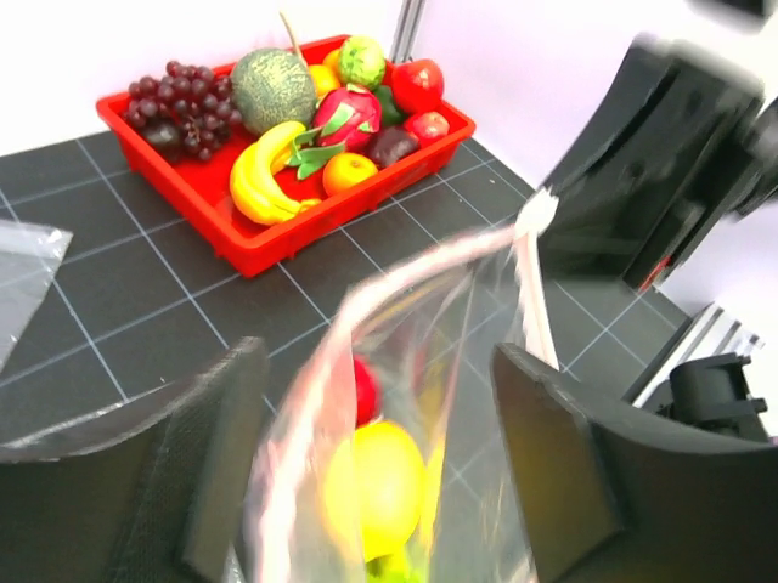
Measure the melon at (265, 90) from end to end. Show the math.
Real size: about 10.6 cm
Endpoints: (234, 96), (313, 82)
Apparent size = sqrt((313 - 234)^2 + (96 - 82)^2) = 80 px
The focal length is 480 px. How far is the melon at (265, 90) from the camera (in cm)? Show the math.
Depth = focal length * real size / apparent size = 480 * 10.6 / 80 = 63.6 cm
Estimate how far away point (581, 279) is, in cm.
24.2
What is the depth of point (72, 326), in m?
0.47
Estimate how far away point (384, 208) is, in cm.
67.9
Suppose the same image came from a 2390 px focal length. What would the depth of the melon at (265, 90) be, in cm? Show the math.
Depth = focal length * real size / apparent size = 2390 * 10.6 / 80 = 316.7 cm
